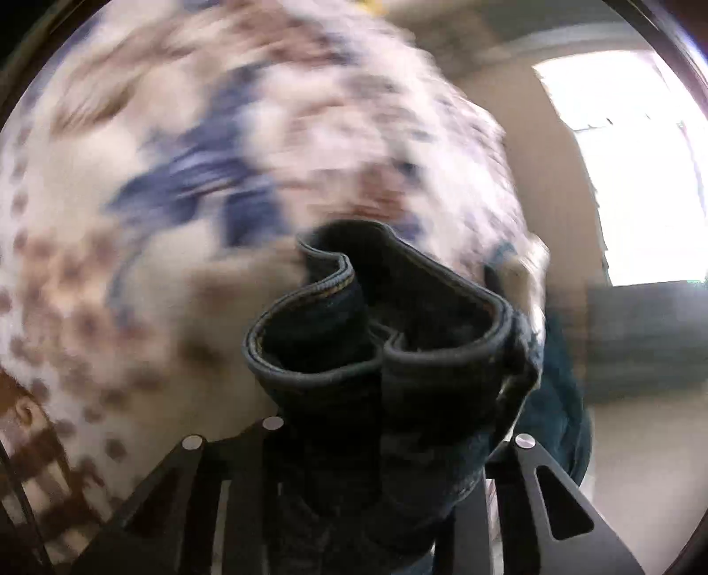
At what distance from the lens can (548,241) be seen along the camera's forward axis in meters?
1.354

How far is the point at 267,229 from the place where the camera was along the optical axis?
0.146 metres

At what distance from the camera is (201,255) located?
0.113 metres

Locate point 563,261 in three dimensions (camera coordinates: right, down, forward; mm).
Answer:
(1285, -232, 1316)

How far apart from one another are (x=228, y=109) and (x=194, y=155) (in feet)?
0.143

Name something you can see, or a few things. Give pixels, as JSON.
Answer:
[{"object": "bright window", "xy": [637, 176]}, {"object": "jeans", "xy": [380, 335]}]

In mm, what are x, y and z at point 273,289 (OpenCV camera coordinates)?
(-47, -5, 147)

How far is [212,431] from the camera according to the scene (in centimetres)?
10.9

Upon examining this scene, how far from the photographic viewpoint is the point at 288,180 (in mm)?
160

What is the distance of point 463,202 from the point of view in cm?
43.2

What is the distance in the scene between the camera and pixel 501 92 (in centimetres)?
120.2

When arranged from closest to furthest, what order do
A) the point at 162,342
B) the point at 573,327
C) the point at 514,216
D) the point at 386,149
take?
the point at 162,342, the point at 386,149, the point at 514,216, the point at 573,327

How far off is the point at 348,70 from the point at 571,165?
1.675 meters

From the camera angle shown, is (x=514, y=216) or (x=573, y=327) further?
(x=573, y=327)

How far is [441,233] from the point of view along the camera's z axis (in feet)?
1.120

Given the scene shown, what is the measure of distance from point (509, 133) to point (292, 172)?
1.800 m

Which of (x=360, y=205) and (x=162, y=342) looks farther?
(x=360, y=205)

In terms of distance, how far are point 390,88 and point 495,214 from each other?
0.495 metres
